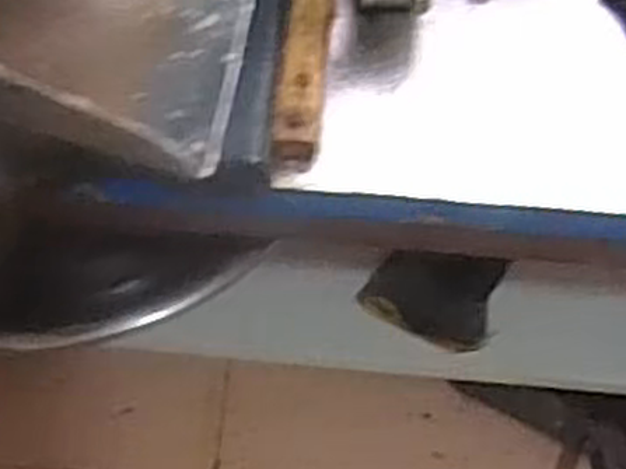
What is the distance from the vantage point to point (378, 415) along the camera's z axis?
1.196 meters

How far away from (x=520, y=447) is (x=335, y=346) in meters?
0.228

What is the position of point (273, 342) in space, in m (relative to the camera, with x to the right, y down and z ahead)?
(-0.042, 0.113, 1.152)

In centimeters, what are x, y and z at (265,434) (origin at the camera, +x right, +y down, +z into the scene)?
(-5.2, 21.8, 119.6)

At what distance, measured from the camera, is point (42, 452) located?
1185mm

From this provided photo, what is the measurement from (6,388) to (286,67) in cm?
63.8

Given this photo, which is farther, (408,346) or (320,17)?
(408,346)

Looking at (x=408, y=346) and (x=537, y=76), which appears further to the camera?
(x=408, y=346)

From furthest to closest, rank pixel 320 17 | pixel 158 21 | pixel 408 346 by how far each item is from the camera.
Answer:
pixel 408 346 > pixel 320 17 > pixel 158 21

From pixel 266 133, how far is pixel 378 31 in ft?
0.500

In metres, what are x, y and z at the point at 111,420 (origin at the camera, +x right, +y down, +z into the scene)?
(-0.223, 0.205, 1.203)

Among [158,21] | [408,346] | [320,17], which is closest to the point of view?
[158,21]

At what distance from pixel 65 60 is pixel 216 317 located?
0.820 metres

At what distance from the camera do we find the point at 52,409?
120.8 cm

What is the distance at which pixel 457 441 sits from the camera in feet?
3.863

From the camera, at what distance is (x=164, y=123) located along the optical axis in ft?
0.963

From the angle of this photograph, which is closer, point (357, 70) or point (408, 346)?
point (357, 70)

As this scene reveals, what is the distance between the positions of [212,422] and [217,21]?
940 millimetres

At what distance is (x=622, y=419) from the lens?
1.159 meters

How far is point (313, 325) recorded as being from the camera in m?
1.159

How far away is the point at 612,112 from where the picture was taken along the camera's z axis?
31.48 inches

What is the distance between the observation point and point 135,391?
122.3 centimetres

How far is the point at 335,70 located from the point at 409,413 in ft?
1.644
